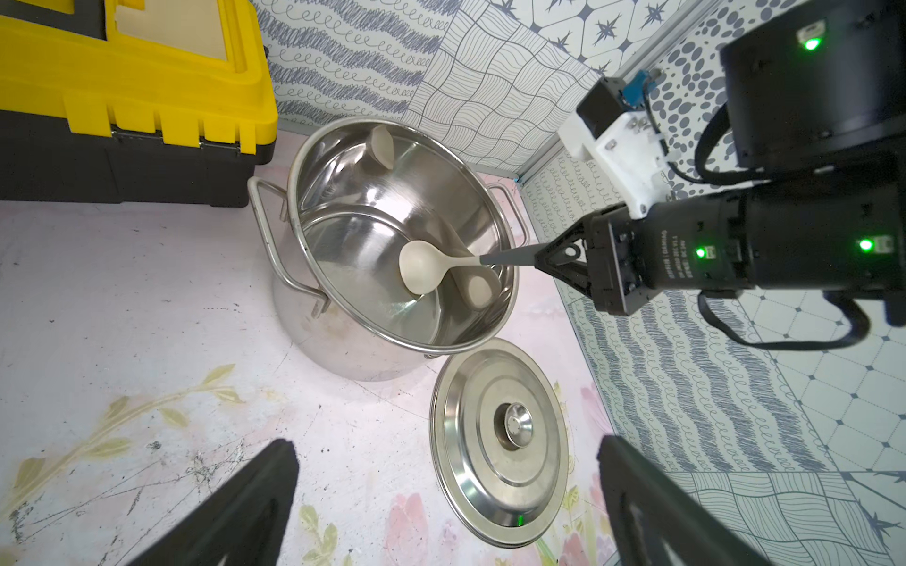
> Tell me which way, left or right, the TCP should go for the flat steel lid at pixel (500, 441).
right
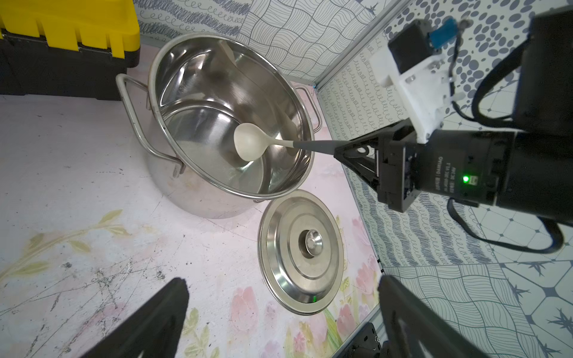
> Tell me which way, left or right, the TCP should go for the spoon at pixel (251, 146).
left
